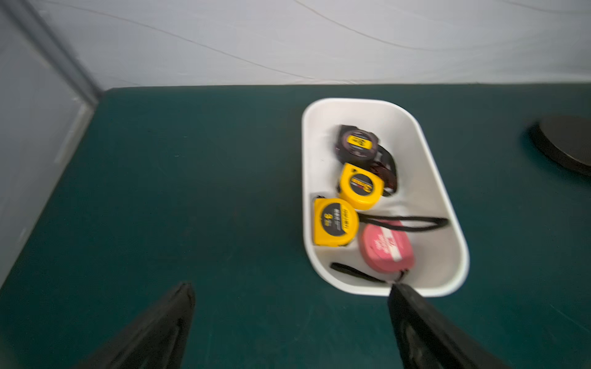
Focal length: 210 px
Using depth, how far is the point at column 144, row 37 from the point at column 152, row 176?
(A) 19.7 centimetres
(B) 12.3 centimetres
(A)
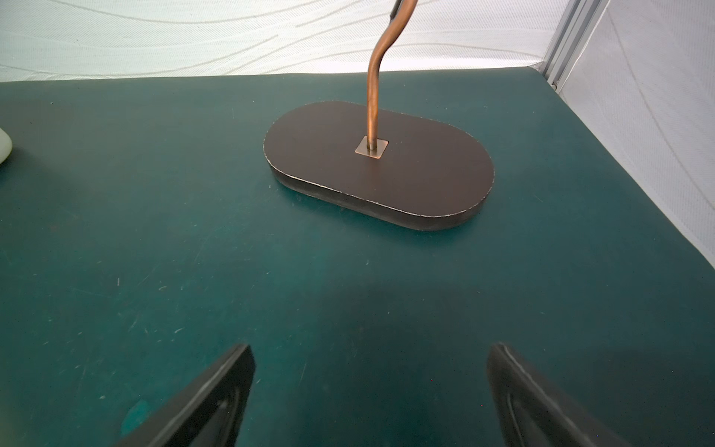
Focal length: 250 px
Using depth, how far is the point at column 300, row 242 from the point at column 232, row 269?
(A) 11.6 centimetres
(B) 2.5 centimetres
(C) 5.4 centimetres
(C)
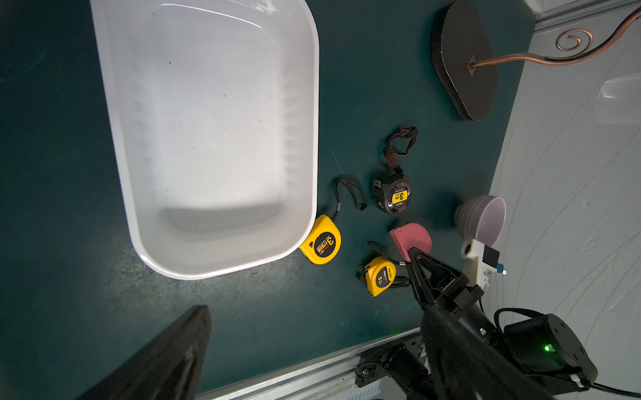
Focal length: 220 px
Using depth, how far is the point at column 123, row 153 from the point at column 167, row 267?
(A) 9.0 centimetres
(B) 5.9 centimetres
(A)
